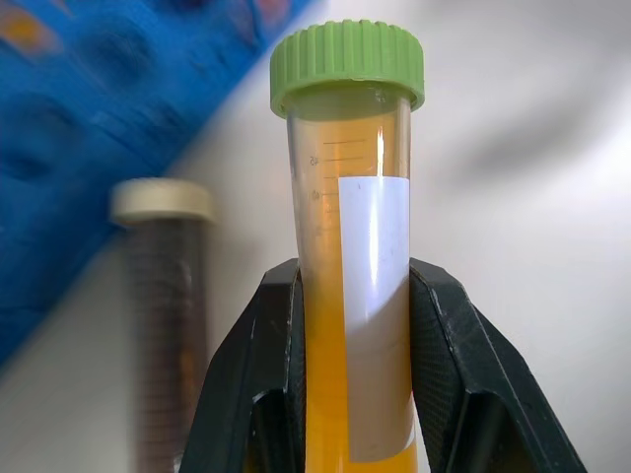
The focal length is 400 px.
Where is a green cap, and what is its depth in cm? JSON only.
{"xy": [333, 51], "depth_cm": 7.3}
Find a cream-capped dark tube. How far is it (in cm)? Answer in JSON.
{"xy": [165, 214], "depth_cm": 14.1}
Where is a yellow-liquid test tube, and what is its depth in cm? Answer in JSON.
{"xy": [347, 78], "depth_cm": 7.3}
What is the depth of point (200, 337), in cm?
14.3
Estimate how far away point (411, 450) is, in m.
0.088
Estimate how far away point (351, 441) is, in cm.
8.1
